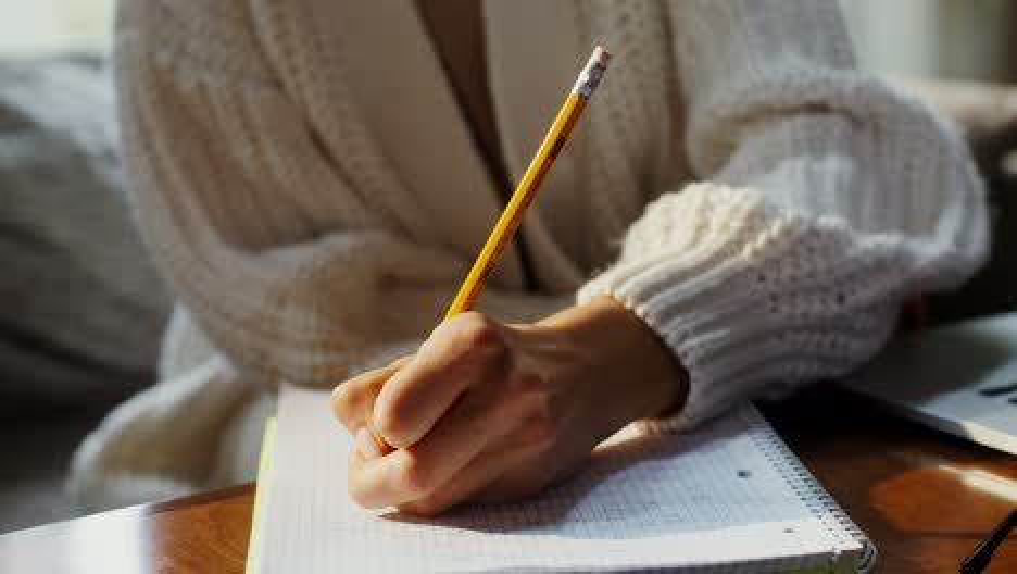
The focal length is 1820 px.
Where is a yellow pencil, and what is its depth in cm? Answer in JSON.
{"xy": [531, 181], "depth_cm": 70.1}
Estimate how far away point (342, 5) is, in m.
0.921
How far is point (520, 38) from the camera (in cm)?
93.0
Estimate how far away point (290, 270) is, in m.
0.898
